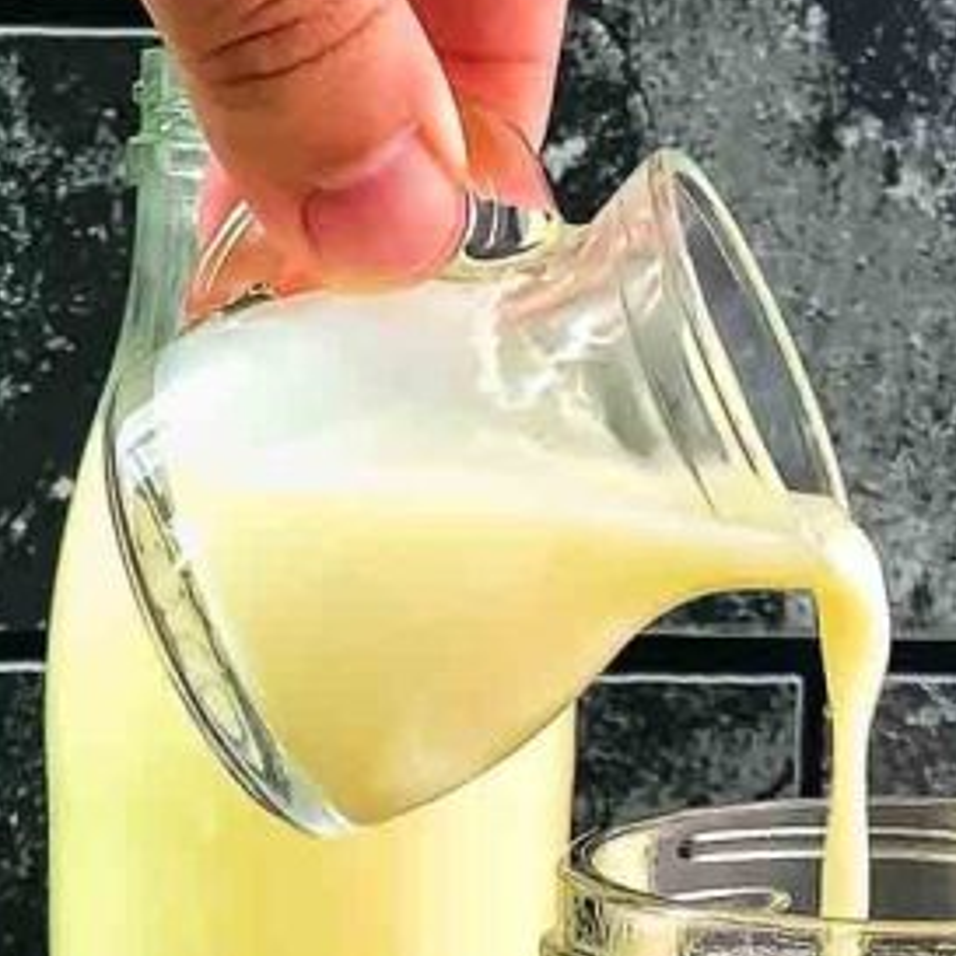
### Of the surface at (520, 600) and the surface at (863, 320), which has the smaller depth? Tell me briefly.
The surface at (520, 600), it seems.

### the depth at the small glass creamer pitcher, in mm? Tell me briefly.
About 537 millimeters from the camera.

### delta depth the surface at (110, 761) vs the surface at (257, 383), in mm? Tell me briefly.
The surface at (110, 761) is farther by 108 millimeters.

### what is distance between the small glass creamer pitcher @ (463, 481) and the surface at (863, 320)
(in mm) Tell me briefly.
Somewhere around 293 millimeters.

### Can you estimate how far the surface at (520, 600) is from the surface at (257, 383), in mm? Tell me briefly.
That's roughly 37 millimeters.

